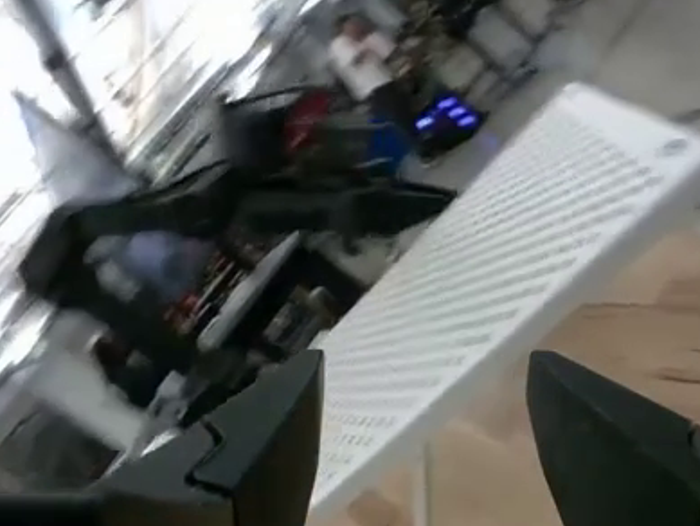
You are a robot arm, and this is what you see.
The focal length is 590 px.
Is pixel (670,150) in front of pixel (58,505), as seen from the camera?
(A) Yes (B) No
B
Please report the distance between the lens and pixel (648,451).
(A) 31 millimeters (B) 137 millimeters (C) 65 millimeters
C
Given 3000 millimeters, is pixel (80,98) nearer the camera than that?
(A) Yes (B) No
B
